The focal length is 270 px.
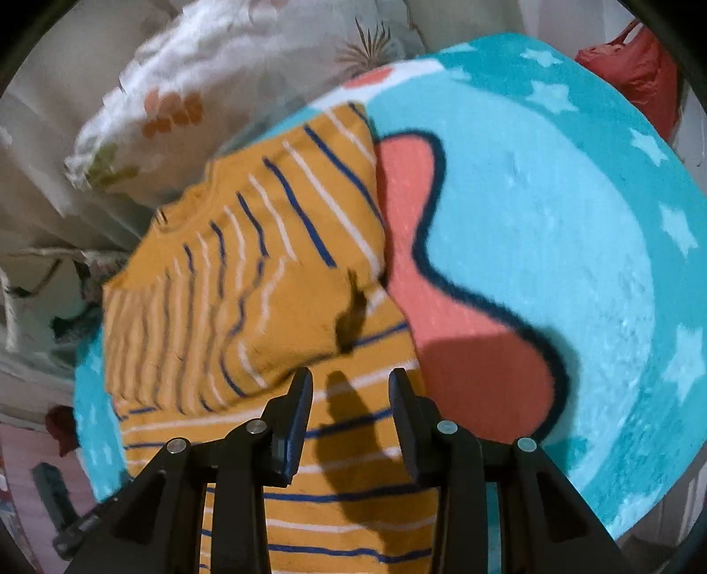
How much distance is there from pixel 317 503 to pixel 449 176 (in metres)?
0.213

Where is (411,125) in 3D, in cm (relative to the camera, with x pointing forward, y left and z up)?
(18.1, -4.9, 14.1)

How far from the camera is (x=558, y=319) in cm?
10.8

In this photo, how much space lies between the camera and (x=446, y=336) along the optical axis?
0.132 metres

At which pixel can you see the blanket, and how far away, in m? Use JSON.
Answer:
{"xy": [553, 247], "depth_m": 0.118}

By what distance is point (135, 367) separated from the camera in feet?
0.735

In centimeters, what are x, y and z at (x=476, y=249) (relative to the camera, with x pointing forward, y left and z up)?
(13.7, -7.0, 2.9)

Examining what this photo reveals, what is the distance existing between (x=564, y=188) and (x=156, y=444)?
39.7 centimetres

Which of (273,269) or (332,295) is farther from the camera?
(273,269)

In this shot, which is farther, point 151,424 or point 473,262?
point 151,424

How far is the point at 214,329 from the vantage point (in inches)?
7.49

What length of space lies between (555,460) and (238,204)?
299 mm

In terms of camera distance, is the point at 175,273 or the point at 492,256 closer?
the point at 492,256

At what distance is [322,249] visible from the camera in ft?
0.528

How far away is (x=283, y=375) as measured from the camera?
149 mm

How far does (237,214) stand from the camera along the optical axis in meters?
0.221

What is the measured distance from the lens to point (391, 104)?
0.197 meters

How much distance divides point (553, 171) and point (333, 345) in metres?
0.179

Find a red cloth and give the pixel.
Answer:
(632, 75)
